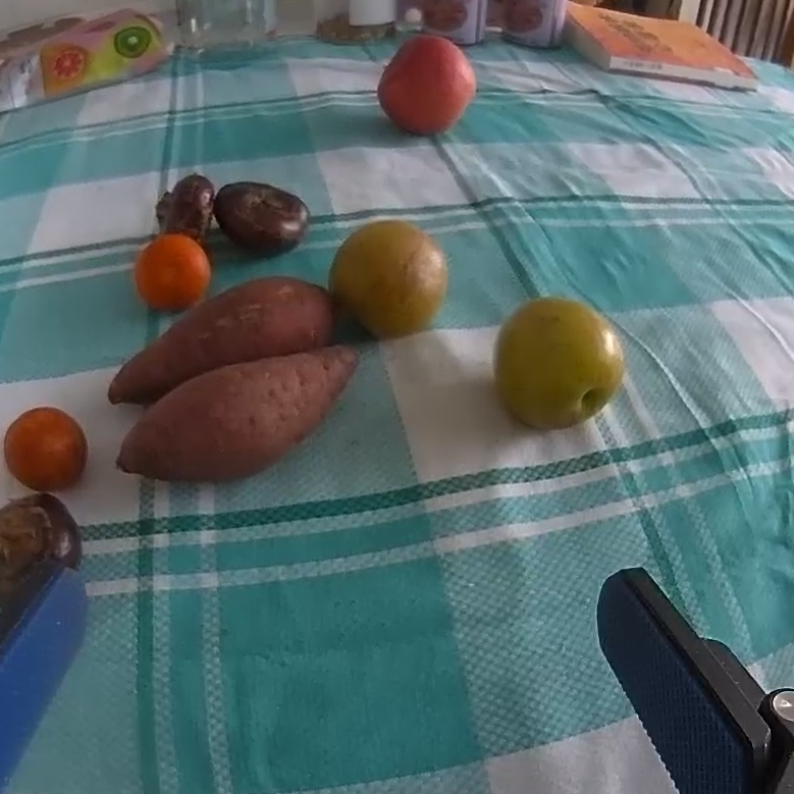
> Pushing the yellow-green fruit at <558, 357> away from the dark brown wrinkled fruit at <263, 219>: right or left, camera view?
right
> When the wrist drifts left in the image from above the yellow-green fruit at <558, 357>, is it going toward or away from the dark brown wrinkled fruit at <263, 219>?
toward
